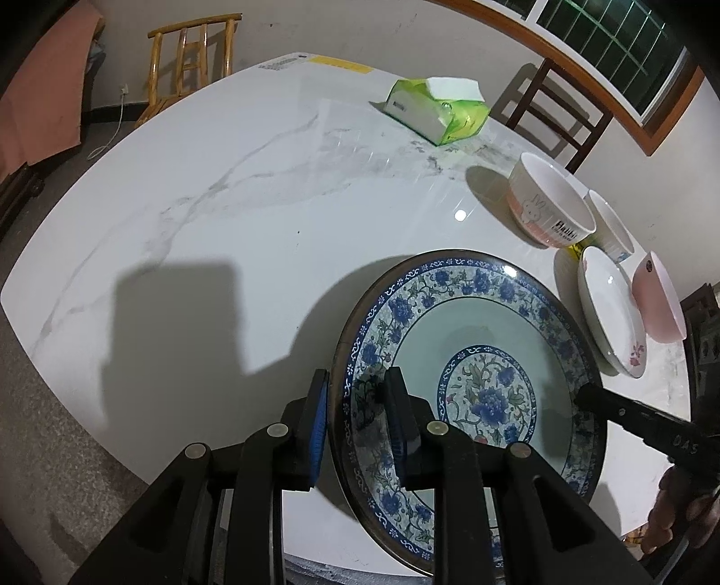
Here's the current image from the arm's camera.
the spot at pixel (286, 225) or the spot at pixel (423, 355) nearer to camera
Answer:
the spot at pixel (423, 355)
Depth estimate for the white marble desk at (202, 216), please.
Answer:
17.5 cm
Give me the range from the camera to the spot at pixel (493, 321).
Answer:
17.0 cm
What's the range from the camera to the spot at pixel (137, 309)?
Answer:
13.4 cm
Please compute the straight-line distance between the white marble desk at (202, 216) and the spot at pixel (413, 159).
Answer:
21.7 cm
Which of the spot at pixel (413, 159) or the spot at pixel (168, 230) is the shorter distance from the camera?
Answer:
the spot at pixel (168, 230)
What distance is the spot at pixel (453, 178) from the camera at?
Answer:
26.7 cm
